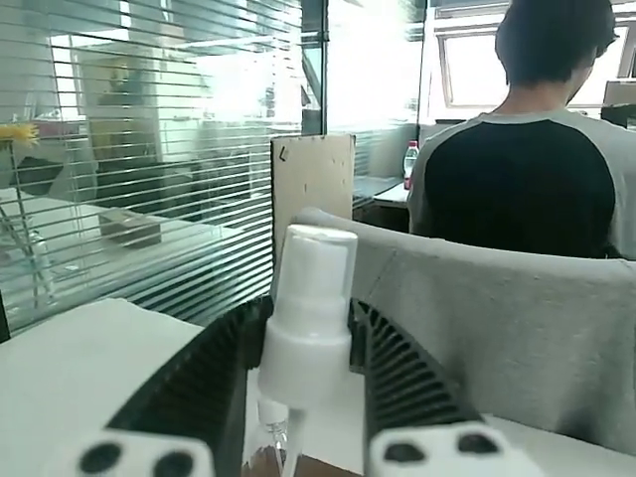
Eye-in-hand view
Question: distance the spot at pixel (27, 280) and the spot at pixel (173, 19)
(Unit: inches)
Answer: 23.5 inches

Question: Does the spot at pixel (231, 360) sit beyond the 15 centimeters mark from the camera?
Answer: No

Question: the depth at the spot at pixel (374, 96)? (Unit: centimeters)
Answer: 173.4 centimeters

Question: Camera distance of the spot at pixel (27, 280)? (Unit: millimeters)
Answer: 767 millimeters

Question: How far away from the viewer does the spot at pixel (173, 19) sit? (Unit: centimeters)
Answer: 95.3 centimeters

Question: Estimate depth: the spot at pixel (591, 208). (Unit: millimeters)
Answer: 674 millimeters

